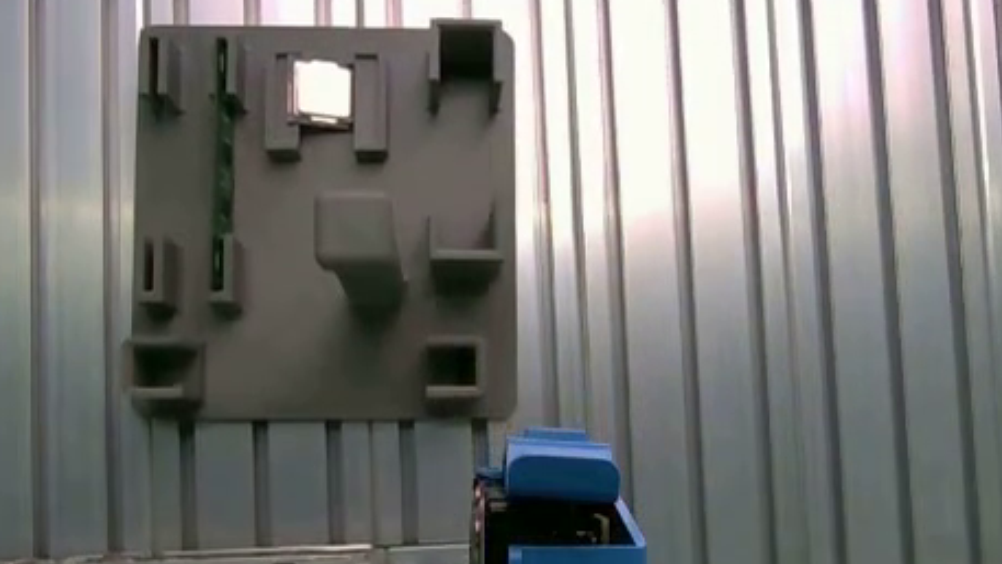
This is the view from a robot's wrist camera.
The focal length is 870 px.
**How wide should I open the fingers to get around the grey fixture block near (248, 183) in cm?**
about 20 centimetres

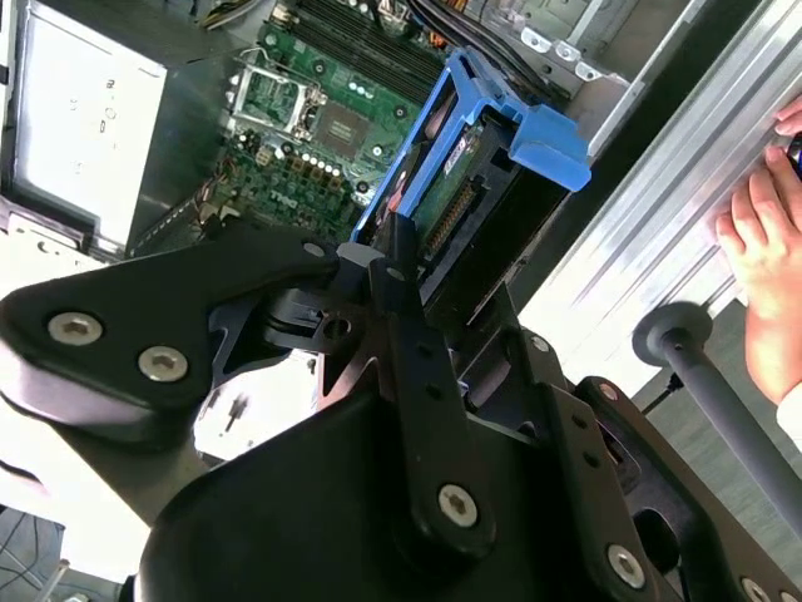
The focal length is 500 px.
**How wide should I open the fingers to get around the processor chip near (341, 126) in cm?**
about 4 centimetres

